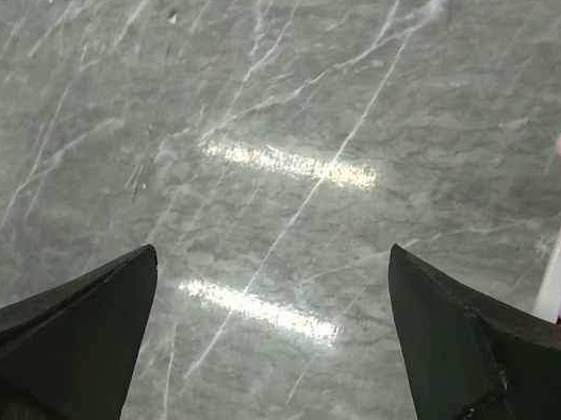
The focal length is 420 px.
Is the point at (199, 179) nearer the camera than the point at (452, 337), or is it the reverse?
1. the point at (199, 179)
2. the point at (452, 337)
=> 2
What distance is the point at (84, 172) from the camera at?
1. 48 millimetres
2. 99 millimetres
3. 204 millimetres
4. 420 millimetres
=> 4
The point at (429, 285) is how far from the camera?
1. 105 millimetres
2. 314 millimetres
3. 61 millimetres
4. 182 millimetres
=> 1
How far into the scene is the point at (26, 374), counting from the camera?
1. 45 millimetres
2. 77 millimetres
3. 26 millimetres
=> 2
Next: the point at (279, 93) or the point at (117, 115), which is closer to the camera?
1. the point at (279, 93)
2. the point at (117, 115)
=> 1
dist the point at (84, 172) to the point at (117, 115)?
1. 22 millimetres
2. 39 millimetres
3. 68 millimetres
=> 3
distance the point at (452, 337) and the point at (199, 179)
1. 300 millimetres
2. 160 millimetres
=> 1
